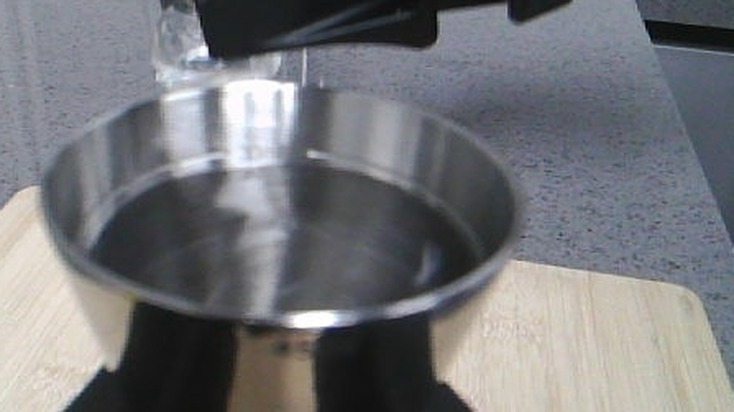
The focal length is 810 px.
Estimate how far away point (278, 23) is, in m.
0.246
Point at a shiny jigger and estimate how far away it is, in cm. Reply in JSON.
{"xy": [273, 243], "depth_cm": 10.4}
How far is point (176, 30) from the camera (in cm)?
24.9
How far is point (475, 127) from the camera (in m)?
0.458
